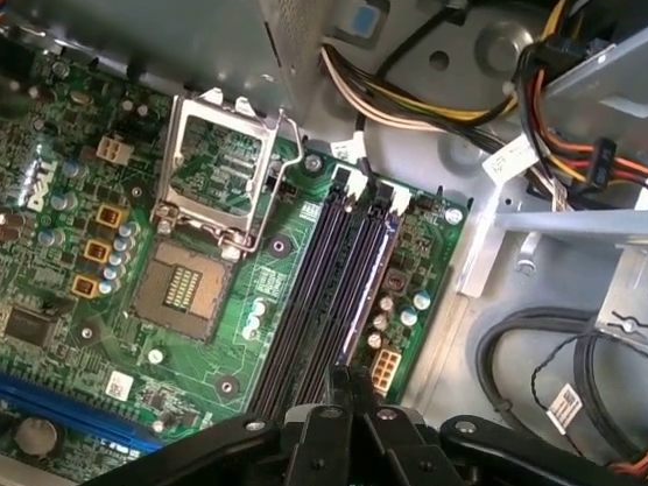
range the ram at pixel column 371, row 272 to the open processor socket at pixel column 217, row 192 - 8.3cm
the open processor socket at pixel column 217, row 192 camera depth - 22.3cm
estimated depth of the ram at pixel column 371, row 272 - 21.6cm
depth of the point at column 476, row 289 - 22.8cm
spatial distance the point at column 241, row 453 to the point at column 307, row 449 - 1.5cm
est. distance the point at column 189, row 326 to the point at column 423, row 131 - 15.1cm
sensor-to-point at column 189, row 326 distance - 22.4cm
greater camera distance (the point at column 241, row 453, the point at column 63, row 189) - the point at column 63, row 189
